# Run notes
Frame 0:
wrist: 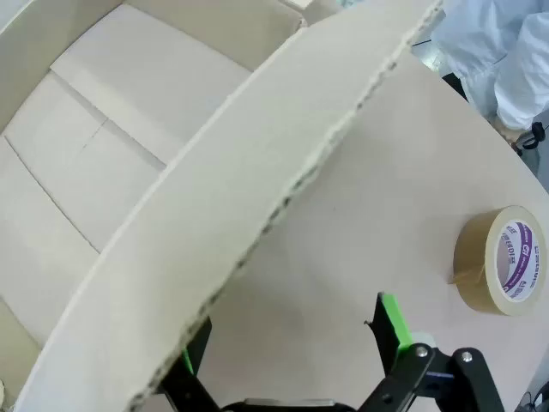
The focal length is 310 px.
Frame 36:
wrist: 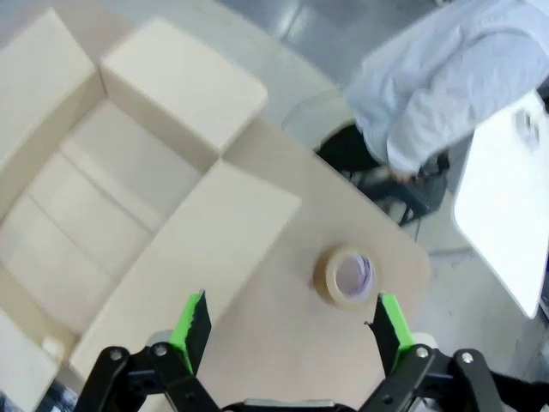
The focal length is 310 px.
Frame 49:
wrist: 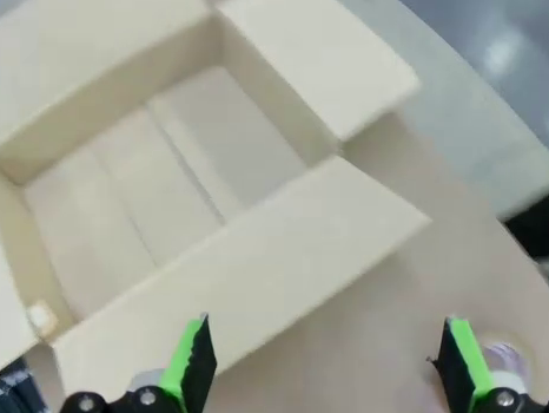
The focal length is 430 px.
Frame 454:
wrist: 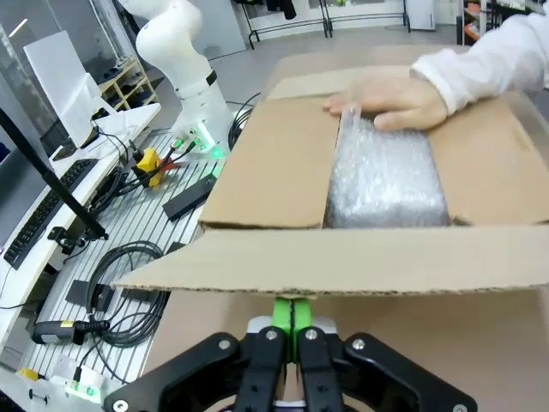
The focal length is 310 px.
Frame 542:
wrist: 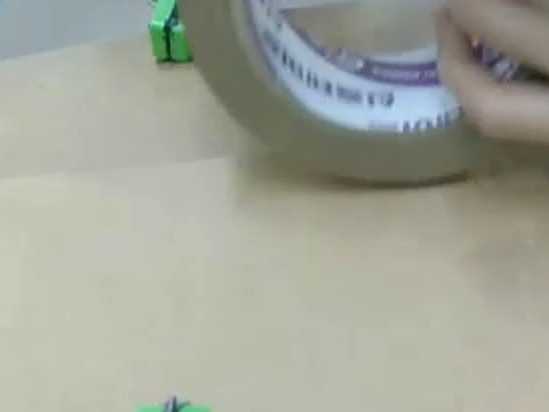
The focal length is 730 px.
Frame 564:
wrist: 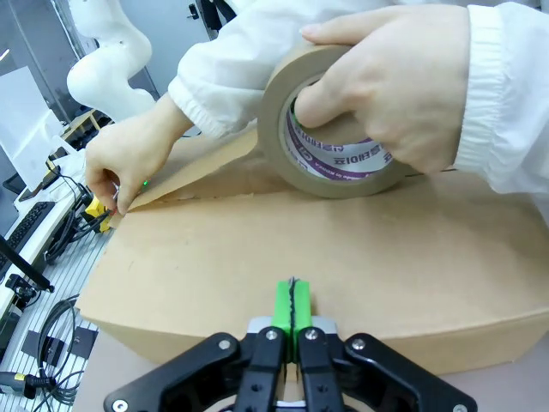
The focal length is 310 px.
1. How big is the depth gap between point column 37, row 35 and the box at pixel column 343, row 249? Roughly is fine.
Taking the box at pixel column 343, row 249 as the reference, point column 37, row 35 is farther away by 160 cm.
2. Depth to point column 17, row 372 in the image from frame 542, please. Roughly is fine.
From where the picture was taken, point column 17, row 372 in the image from frame 542 is about 18 cm away.
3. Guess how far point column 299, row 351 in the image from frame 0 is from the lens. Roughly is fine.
The depth of point column 299, row 351 in the image from frame 0 is 24 cm.
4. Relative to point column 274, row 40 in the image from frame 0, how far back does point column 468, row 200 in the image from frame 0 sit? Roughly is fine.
Along the depth axis, point column 468, row 200 in the image from frame 0 lies beyond point column 274, row 40 in the image from frame 0 by 4 cm.
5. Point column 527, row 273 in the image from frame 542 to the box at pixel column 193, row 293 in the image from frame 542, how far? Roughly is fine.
The direct distance between point column 527, row 273 in the image from frame 542 and the box at pixel column 193, row 293 in the image from frame 542 works out to 9 cm.
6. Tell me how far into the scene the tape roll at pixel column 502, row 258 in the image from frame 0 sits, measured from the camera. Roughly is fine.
From the lens, the tape roll at pixel column 502, row 258 in the image from frame 0 is about 26 cm away.
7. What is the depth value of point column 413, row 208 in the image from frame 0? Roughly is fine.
Point column 413, row 208 in the image from frame 0 appears at a camera distance of 26 cm.
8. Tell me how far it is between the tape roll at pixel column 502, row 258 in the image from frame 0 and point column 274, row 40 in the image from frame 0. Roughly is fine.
The direct distance between the tape roll at pixel column 502, row 258 in the image from frame 0 and point column 274, row 40 in the image from frame 0 works out to 30 cm.
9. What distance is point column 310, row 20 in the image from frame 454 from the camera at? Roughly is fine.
As far as I can tell, point column 310, row 20 in the image from frame 454 is 293 cm from the camera.
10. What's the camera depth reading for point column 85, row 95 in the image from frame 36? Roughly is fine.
The range from the camera to point column 85, row 95 in the image from frame 36 is 40 cm.
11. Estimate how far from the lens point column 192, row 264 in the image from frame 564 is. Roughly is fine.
Point column 192, row 264 in the image from frame 564 lies at roughly 21 cm from the camera.
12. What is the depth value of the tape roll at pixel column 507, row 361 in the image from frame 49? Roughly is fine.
The z-distance from the camera to the tape roll at pixel column 507, row 361 in the image from frame 49 is 40 cm.
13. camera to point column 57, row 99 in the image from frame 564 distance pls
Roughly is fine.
Measured from the camera, point column 57, row 99 in the image from frame 564 is 206 cm away.
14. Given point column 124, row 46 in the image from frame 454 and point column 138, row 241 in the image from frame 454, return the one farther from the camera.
When point column 124, row 46 in the image from frame 454 and point column 138, row 241 in the image from frame 454 are compared by camera distance, the farther is point column 124, row 46 in the image from frame 454.
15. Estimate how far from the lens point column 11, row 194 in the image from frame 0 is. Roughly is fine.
From the lens, point column 11, row 194 in the image from frame 0 is about 26 cm away.
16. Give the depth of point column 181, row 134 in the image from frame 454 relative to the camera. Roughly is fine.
Seen from the camera, point column 181, row 134 in the image from frame 454 lies at a depth of 81 cm.
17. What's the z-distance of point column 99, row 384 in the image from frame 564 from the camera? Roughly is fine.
Point column 99, row 384 in the image from frame 564 sits 29 cm from the camera.
